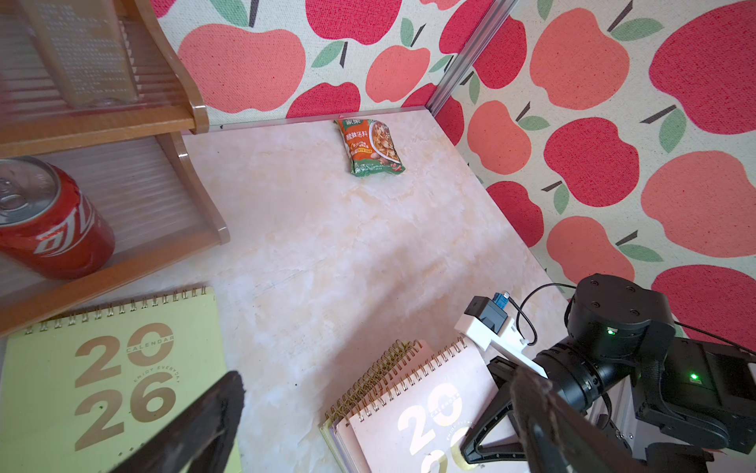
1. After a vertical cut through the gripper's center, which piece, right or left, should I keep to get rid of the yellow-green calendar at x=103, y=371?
Right.
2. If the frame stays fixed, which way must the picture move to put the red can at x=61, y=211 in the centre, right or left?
Right.
